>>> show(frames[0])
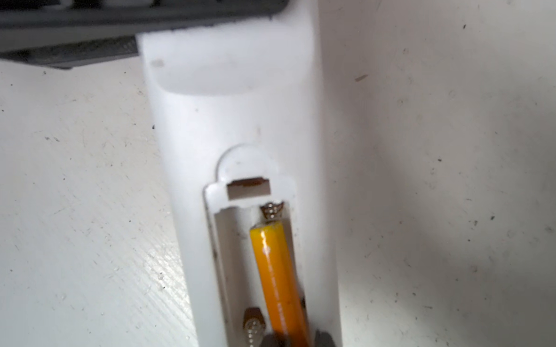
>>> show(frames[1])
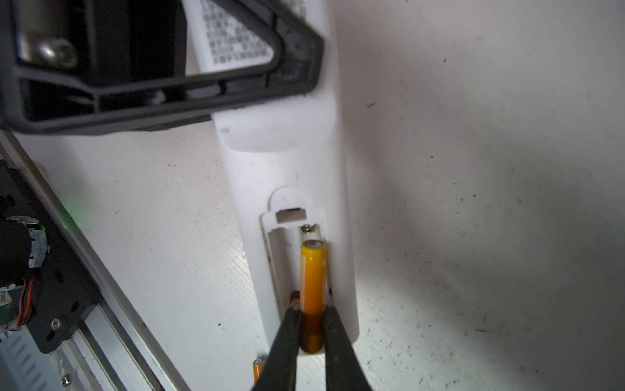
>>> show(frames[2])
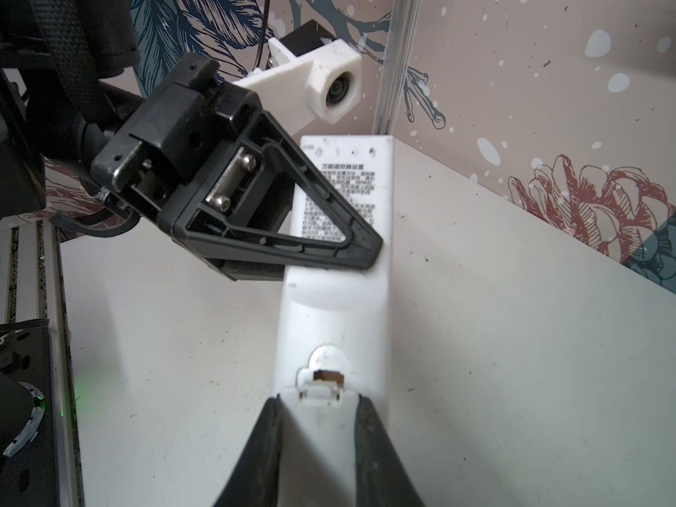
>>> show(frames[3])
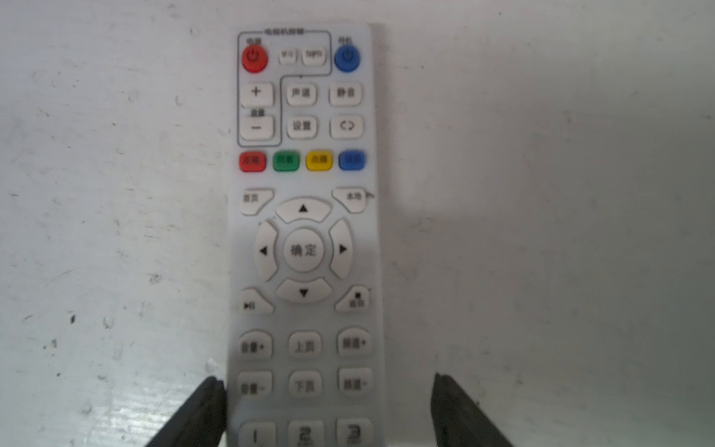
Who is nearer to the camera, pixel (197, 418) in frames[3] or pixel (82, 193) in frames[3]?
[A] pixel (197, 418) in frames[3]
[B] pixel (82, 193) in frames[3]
A
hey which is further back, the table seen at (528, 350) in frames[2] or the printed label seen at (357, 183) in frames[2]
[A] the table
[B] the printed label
A
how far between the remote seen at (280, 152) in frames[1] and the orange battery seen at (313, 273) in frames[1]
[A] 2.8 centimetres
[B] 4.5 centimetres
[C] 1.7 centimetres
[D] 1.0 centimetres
B
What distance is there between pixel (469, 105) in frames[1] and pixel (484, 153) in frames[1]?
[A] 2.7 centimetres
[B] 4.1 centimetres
B
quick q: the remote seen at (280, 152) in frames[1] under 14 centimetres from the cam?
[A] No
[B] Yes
B
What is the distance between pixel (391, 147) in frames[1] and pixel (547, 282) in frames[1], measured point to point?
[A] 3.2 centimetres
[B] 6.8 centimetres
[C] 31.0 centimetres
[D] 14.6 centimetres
D
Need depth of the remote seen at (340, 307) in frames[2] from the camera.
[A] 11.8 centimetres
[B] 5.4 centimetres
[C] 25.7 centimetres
A
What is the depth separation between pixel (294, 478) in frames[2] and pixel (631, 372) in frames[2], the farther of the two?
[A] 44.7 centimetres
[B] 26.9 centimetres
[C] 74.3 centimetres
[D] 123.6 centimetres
B
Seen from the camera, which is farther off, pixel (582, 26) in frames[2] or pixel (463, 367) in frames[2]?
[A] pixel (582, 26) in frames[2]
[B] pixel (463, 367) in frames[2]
A
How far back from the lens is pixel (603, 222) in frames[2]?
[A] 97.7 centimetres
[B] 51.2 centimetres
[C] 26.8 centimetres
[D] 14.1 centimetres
B
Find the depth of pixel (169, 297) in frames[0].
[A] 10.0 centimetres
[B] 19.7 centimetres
B
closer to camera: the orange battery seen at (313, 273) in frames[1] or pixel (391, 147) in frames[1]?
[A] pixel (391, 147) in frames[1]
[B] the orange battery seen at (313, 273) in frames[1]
B
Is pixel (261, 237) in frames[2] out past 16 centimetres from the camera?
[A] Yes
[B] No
B
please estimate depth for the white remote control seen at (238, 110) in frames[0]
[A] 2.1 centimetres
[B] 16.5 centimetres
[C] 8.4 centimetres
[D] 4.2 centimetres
C
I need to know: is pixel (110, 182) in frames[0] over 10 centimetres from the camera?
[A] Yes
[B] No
A
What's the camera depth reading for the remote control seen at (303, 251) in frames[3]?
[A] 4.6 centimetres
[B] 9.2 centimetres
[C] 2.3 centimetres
B
